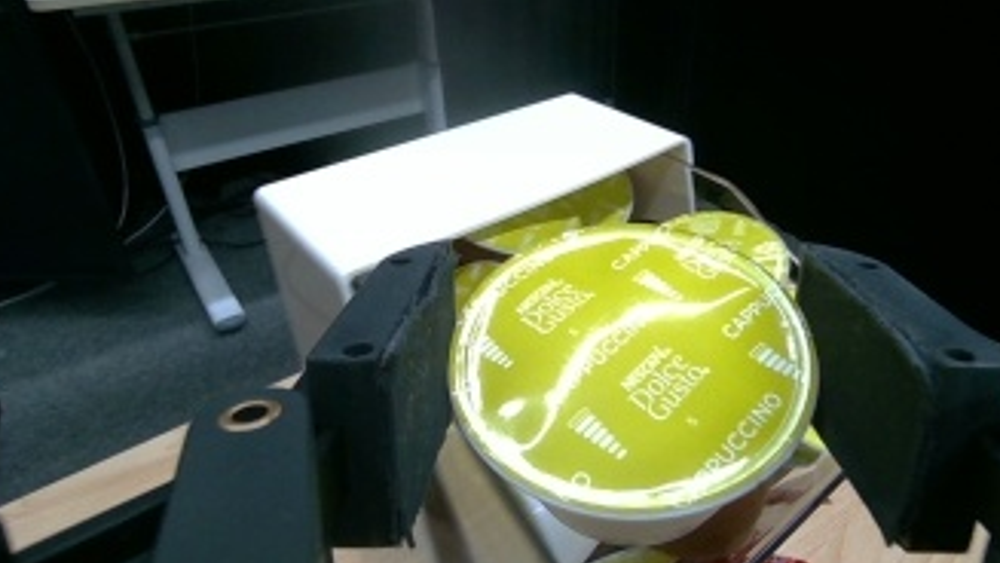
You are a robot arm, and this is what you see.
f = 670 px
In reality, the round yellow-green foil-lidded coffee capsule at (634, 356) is 1.8 inches wide.
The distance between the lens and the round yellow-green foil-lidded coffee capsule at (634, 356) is 3.5 inches.
